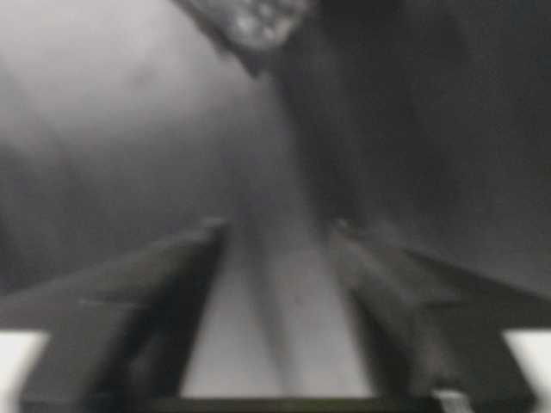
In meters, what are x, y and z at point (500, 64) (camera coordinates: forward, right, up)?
(0.360, 0.147, 0.096)

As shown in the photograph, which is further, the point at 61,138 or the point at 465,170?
the point at 61,138

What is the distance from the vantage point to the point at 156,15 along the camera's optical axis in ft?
1.371

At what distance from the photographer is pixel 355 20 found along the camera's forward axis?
15.02 inches

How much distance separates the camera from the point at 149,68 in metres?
0.419

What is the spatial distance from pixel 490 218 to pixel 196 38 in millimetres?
241

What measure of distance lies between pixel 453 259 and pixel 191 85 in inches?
8.71

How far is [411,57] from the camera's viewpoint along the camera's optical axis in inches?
14.67

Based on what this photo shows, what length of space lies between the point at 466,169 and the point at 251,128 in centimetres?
14.8

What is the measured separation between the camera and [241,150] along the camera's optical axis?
0.400 meters

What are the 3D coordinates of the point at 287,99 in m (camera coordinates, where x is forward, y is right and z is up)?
(0.392, 0.011, 0.081)

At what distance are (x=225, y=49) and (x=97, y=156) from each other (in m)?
0.128

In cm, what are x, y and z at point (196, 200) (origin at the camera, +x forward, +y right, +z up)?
(40.8, -5.5, 1.1)

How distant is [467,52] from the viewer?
1.196ft

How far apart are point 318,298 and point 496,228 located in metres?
0.126

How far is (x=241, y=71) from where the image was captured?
15.77 inches

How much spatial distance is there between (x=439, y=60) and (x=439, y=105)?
30 mm

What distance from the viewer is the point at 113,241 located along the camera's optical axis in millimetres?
426

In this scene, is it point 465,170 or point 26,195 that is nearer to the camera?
point 465,170

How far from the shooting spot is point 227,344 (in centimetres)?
40.6
